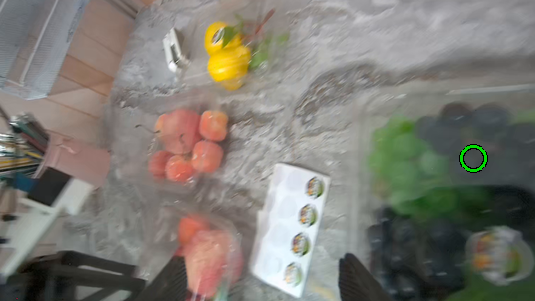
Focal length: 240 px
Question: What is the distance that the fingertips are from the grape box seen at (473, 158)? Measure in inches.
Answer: 5.6

